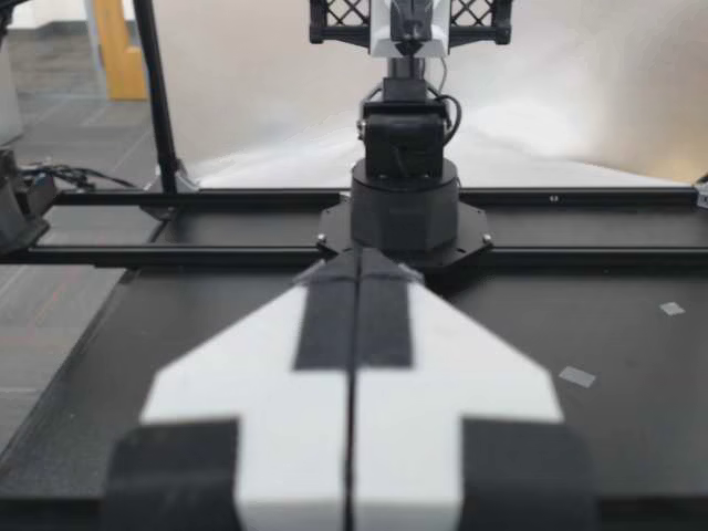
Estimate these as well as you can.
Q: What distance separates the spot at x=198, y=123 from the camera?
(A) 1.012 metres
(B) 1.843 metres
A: A
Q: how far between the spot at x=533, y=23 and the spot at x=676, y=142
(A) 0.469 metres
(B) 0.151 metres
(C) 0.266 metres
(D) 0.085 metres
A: C
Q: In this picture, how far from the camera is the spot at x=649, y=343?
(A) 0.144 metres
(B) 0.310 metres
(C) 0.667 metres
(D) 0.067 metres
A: C
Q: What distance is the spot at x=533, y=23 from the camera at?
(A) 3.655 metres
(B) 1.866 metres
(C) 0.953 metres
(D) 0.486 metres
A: C
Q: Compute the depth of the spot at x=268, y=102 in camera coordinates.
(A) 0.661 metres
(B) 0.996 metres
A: B
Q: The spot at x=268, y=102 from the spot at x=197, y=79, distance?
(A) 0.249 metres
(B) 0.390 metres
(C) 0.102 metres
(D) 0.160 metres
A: C
